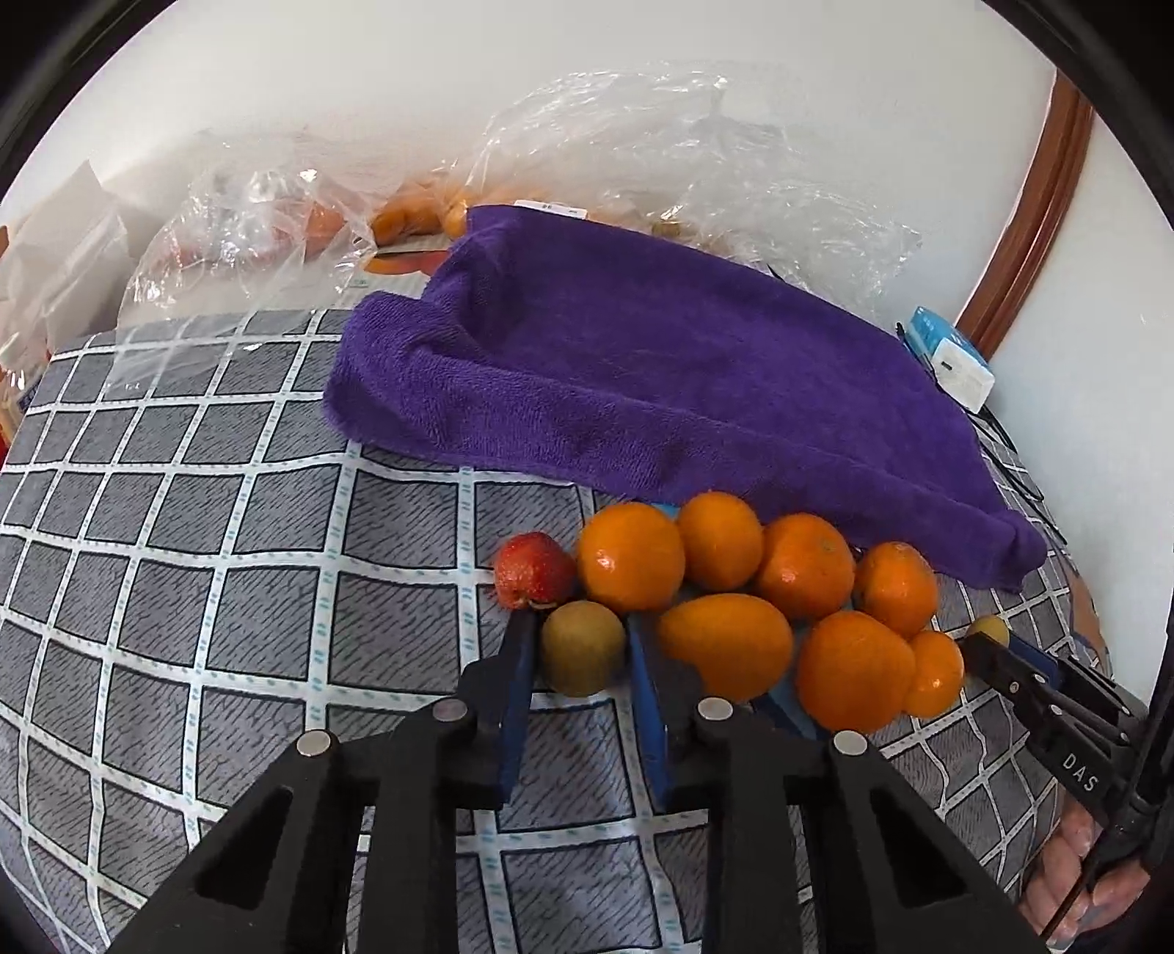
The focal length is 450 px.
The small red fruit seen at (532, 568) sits 116 mm from the camera.
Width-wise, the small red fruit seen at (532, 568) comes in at 22 mm.
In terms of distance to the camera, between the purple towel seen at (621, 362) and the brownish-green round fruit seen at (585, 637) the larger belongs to the purple towel.
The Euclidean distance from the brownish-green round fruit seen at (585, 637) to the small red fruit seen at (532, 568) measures 23 mm.
